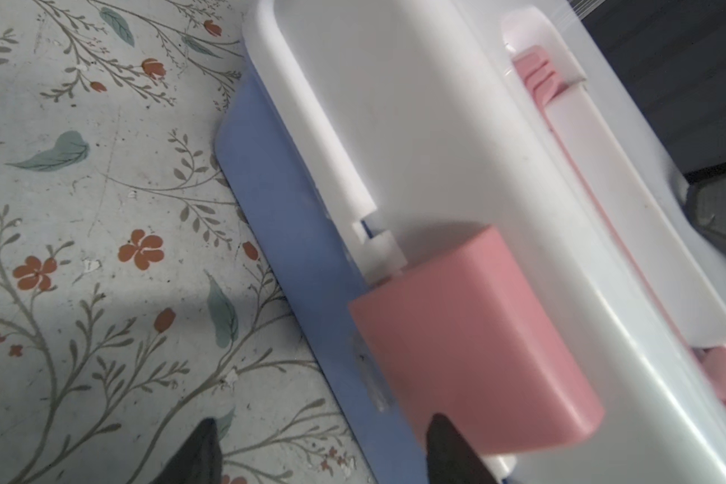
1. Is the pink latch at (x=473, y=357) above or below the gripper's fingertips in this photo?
above
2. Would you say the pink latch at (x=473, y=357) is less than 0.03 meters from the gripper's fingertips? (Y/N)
N
